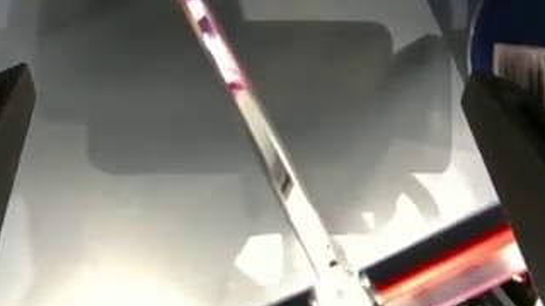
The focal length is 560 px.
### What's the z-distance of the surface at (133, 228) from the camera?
15.4 cm.

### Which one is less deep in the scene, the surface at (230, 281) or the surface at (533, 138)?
The surface at (533, 138).

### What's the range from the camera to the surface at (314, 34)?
14.7 cm.

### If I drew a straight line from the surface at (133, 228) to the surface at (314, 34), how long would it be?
7.2 cm.

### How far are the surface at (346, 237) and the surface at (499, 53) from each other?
6.3 cm.

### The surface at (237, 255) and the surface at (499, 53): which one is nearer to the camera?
The surface at (499, 53).

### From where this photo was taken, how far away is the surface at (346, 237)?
16.3 cm.

